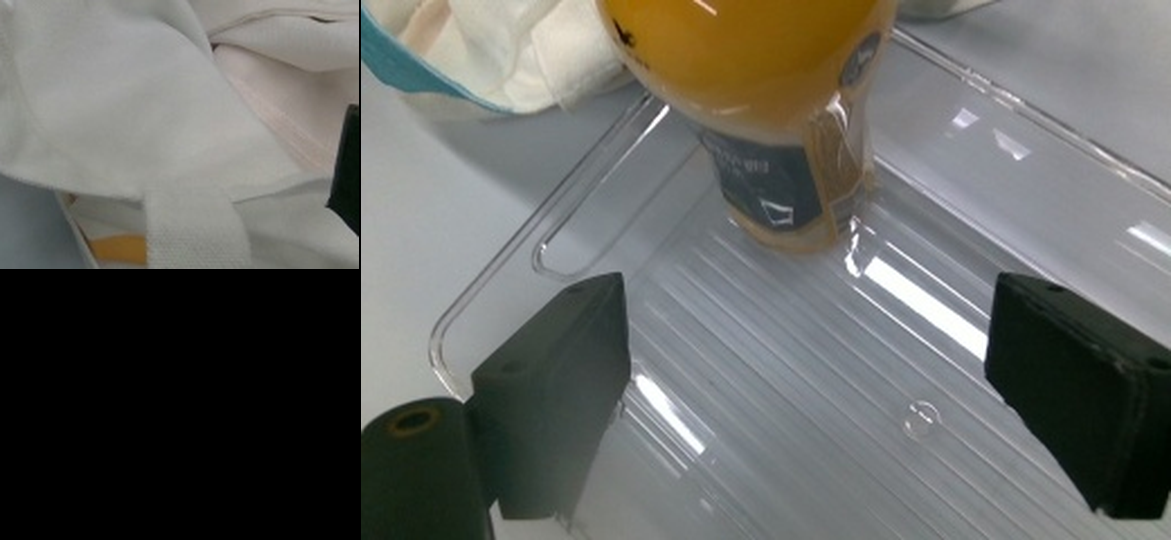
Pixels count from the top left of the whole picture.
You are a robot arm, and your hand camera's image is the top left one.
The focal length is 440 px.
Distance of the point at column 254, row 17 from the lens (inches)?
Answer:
~7.8 in.
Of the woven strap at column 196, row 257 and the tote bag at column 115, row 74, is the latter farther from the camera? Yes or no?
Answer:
Yes.
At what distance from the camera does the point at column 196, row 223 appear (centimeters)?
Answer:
~11.2 cm.
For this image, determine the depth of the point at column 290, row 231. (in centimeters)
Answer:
~16.9 cm.
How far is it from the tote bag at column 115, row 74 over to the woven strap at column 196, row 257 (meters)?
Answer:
~0.078 m.
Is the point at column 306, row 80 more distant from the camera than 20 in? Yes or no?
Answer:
No.
